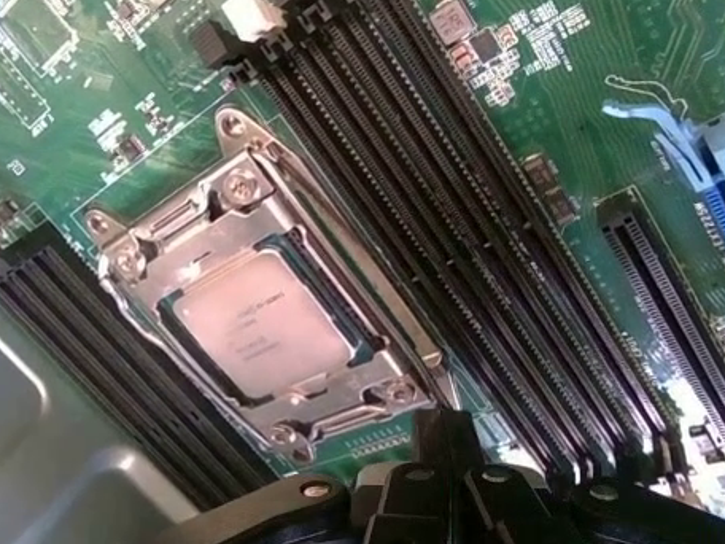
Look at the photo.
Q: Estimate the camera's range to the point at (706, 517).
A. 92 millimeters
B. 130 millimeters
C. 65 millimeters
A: A
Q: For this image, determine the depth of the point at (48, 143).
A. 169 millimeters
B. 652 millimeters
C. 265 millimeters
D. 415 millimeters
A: A
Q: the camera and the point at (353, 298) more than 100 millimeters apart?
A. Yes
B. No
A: A
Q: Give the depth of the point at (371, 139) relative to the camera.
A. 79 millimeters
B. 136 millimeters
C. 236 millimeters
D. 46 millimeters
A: B
